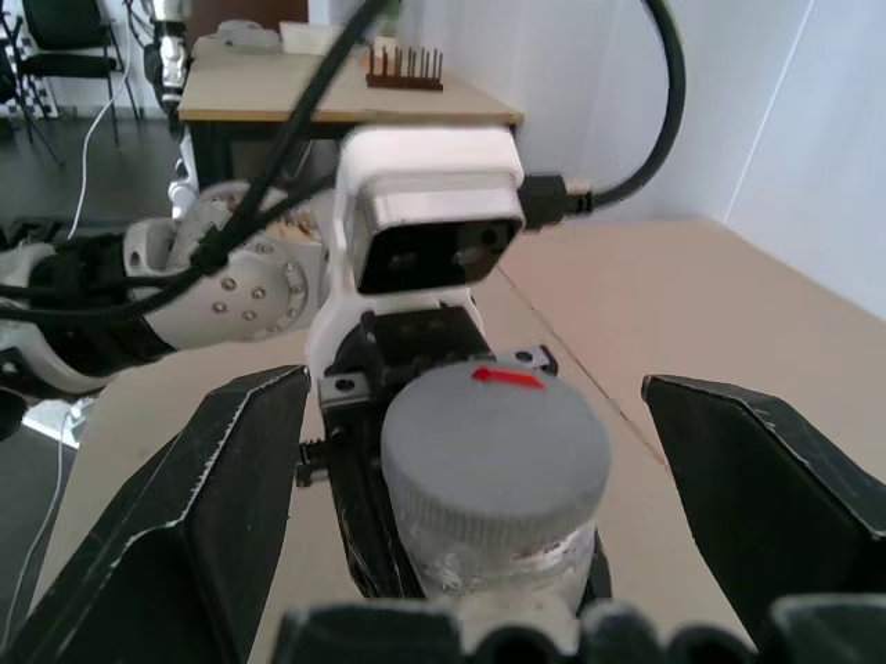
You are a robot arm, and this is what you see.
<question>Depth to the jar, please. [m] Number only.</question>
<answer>0.098</answer>
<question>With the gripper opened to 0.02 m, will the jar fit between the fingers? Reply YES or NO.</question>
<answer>NO</answer>
